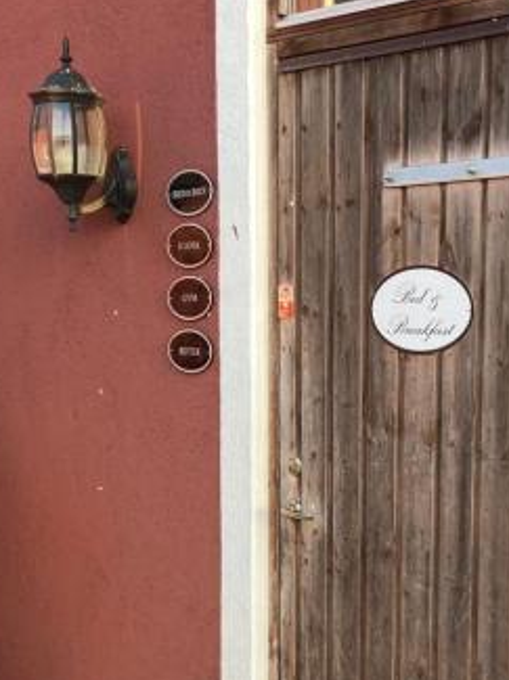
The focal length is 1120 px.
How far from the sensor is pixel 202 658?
363cm

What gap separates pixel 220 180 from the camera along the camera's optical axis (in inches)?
139

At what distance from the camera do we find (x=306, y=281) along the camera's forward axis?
337 cm

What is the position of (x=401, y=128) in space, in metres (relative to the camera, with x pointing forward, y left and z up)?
(3.12, -0.40, 0.57)

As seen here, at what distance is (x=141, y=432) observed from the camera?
12.6ft

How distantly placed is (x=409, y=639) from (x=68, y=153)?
6.11 feet

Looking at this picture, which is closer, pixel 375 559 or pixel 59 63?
pixel 375 559

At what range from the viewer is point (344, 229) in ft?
10.7

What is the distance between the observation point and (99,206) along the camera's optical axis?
3.88 meters

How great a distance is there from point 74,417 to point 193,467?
0.64m

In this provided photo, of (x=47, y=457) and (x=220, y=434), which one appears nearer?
(x=220, y=434)

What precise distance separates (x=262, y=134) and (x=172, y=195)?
395 millimetres

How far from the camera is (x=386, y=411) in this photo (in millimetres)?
3154

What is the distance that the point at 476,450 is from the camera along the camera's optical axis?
2.94 m

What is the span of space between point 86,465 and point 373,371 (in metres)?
1.33

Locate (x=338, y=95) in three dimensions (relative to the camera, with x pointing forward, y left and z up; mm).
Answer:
(3280, -242, 688)

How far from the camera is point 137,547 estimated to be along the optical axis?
12.7 ft

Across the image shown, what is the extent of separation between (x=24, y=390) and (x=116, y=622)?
0.96m

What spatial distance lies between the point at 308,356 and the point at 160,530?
0.88 m

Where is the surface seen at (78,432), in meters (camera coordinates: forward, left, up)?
(4.09, 0.63, -0.34)

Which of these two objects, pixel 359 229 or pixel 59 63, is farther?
pixel 59 63
